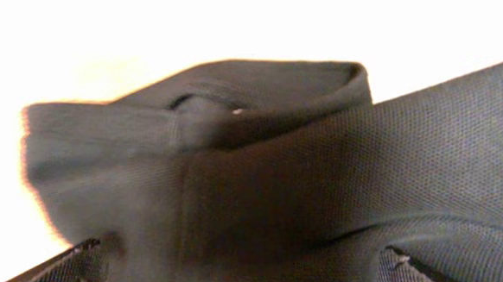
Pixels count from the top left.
Prompt: Where does the black garment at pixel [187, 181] sit laterally compared with the fingertips in meters?
Response: 0.021 metres to the left.

Prompt: Along the gripper frame's vertical axis, how far is the black garment from where the gripper points in meters?
Response: It's 0.008 metres up.

